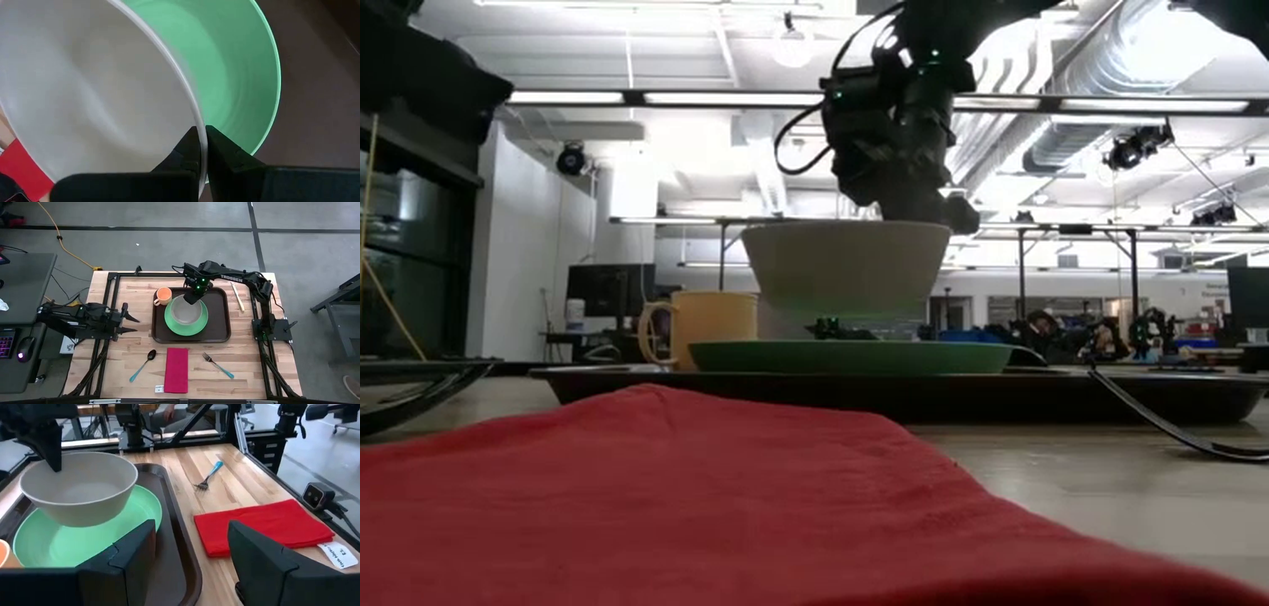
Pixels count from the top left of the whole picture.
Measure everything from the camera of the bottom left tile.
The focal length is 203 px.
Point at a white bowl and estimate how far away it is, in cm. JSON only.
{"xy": [78, 487], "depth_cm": 37.0}
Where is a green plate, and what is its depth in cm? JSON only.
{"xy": [69, 545], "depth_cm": 36.8}
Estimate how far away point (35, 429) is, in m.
0.309
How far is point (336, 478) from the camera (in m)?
2.549
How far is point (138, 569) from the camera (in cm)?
7.2
